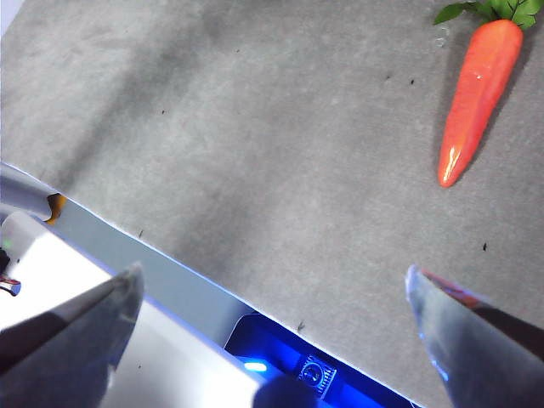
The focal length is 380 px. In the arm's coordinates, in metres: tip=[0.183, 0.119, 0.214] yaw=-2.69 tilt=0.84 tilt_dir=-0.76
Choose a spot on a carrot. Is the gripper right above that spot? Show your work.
Carrot: pixel (476, 98)
Spot straight below the gripper: (369, 329)
Gap right in the picture: about 0.104 m
Gap up in the picture: about 0.168 m
Picture right, in the arm's axes = (cos(yaw), sin(yaw)) = (cos(-2.69), sin(-2.69)) = (-0.900, -0.436)
Picture up, in the arm's axes = (-sin(yaw), cos(yaw)) = (0.436, -0.900)
Move = gap right * picture right + gap up * picture up = 0.104 * (-0.900, -0.436) + 0.168 * (0.436, -0.900) = (-0.020, -0.197) m
Target = tip + move = (0.183, 0.119) + (-0.020, -0.197) = (0.163, -0.078) m
Distance to move = sqrt((-0.020)^2 + (-0.197)^2) = 0.198 m
Lined up (within 0.02 m)? 0.198 >= 0.02, so no
